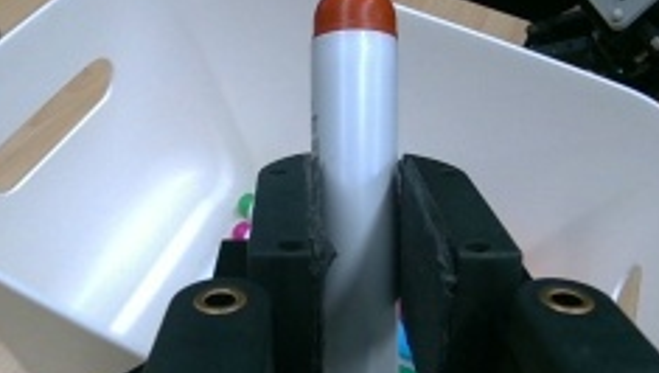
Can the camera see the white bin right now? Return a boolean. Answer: True
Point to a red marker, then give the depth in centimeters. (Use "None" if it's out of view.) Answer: x=351, y=242, 10.8 cm
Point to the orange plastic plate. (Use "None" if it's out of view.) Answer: None
